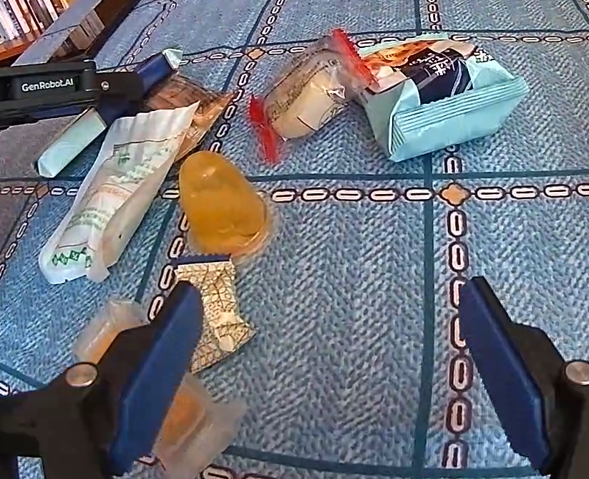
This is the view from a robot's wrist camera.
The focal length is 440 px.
Operator: 10 centimeters: is the spot at pixel column 383, row 58 farther than that from the camera?
Robot: Yes.
Operator: Which of the spot at pixel column 71, row 226 and the spot at pixel column 103, row 167 is at the greater distance from the camera?
Robot: spot at pixel column 103, row 167
Operator: Is the spot at pixel column 485, row 293 farther from the camera than the spot at pixel column 197, row 409?
Robot: No.
